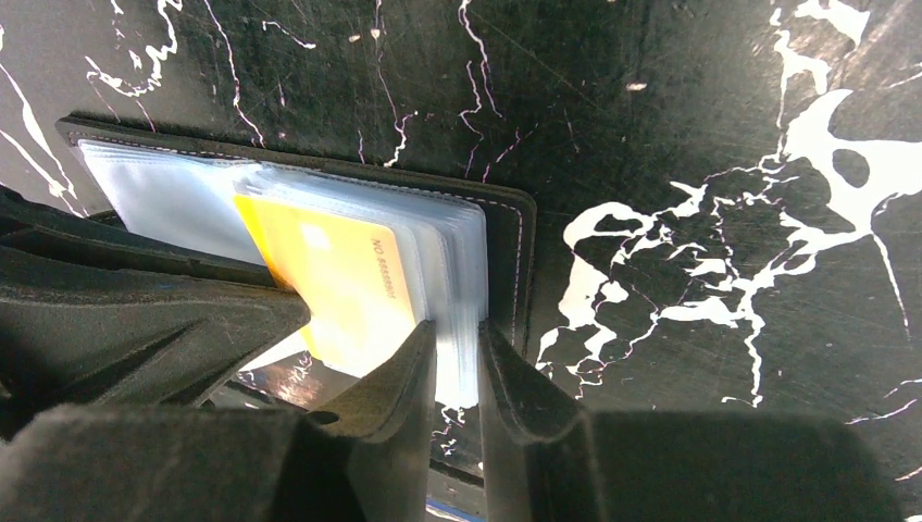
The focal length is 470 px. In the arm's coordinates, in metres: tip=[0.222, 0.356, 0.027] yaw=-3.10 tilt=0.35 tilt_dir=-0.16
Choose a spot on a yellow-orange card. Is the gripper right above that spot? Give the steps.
Yellow-orange card: at (331, 256)
Where the gripper would land: (449, 295)
Error right in the image: about -0.031 m
Error up in the image: about 0.021 m
Image right, in the arm's axes = (cos(yaw), sin(yaw)) = (cos(-3.10), sin(-3.10)) = (-0.999, -0.042)
Image up, in the arm's axes = (-sin(yaw), cos(yaw)) = (0.042, -0.999)
Move = error right * image right + error up * image up = -0.031 * (-0.999, -0.042) + 0.021 * (0.042, -0.999) = (0.032, -0.020) m
Goal = tip + move = (0.222, 0.356) + (0.032, -0.020) = (0.254, 0.336) m
Distance to move = sqrt(0.032^2 + (-0.020)^2) = 0.038 m
Lined up (within 0.02 m)? 0.038 >= 0.02, so no
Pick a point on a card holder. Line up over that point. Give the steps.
Card holder: at (507, 206)
Where the gripper would land: (449, 295)
Error right in the image: about 0.018 m
Error up in the image: about 0.044 m
Image right, in the arm's axes = (cos(yaw), sin(yaw)) = (cos(-3.10), sin(-3.10)) = (-0.999, -0.042)
Image up, in the arm's axes = (-sin(yaw), cos(yaw)) = (0.042, -0.999)
Move = error right * image right + error up * image up = 0.018 * (-0.999, -0.042) + 0.044 * (0.042, -0.999) = (-0.016, -0.045) m
Goal = tip + move = (0.222, 0.356) + (-0.016, -0.045) = (0.206, 0.311) m
Distance to move = sqrt((-0.016)^2 + (-0.045)^2) = 0.048 m
Lined up already (within 0.02 m)? 0.048 >= 0.02, so no
